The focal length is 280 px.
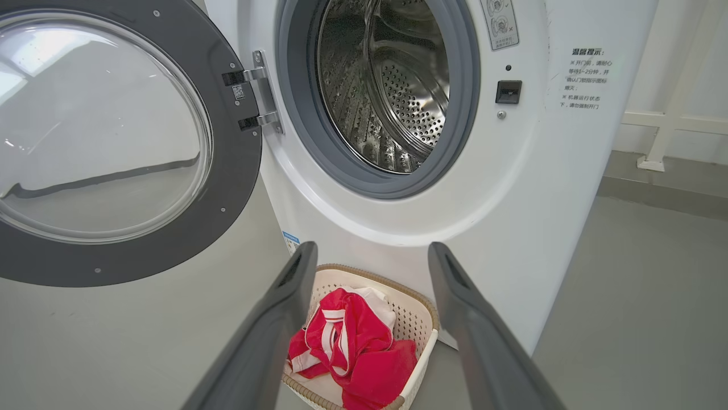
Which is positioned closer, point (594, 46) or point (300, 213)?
point (594, 46)

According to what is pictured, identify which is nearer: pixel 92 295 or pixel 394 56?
pixel 394 56

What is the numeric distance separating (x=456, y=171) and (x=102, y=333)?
3.079ft

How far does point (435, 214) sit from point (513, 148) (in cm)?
15.0

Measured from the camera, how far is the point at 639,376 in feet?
1.51

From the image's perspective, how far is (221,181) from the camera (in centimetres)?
51.7

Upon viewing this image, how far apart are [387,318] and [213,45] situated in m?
0.56

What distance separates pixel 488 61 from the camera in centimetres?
28.6

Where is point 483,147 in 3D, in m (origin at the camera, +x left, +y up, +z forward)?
(-0.140, 0.068, 0.332)

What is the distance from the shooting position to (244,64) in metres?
0.49

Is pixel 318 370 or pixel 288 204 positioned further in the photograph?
pixel 288 204

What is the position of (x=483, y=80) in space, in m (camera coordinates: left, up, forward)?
(-0.126, 0.134, 0.298)

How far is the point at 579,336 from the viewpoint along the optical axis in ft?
1.77

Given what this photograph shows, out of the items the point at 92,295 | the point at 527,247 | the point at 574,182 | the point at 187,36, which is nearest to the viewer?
the point at 574,182

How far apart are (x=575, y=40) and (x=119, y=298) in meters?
1.13

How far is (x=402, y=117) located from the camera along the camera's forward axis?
0.73m

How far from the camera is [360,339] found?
0.47m

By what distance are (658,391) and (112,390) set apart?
102.5 centimetres

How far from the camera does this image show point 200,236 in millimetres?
534

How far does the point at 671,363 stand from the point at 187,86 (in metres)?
0.96

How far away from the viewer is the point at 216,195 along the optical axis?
0.52 meters

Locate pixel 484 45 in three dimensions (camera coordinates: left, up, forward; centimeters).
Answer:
(-12.1, 16.3, 28.2)

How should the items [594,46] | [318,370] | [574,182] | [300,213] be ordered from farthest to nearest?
[300,213], [318,370], [574,182], [594,46]
